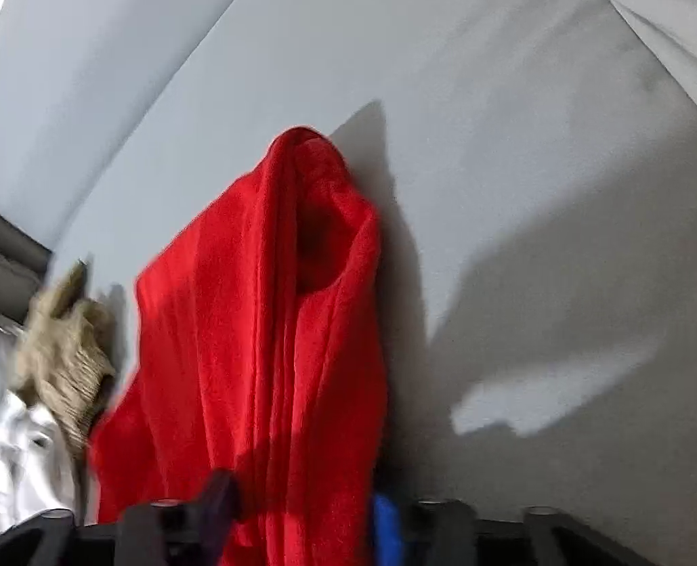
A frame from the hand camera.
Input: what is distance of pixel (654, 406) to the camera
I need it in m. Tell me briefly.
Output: The distance from the camera to pixel (654, 406) is 0.12 m.
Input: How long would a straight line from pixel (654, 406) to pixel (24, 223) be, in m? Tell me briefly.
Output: The distance separating pixel (654, 406) and pixel (24, 223) is roughly 0.92 m.
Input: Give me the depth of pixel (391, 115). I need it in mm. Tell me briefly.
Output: Pixel (391, 115) appears at a camera distance of 233 mm.
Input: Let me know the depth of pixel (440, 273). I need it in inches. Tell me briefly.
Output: Pixel (440, 273) appears at a camera distance of 7 in.
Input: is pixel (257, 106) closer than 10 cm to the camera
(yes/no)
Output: No.
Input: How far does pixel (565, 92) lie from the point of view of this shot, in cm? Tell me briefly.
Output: The distance between the lens and pixel (565, 92) is 17 cm.
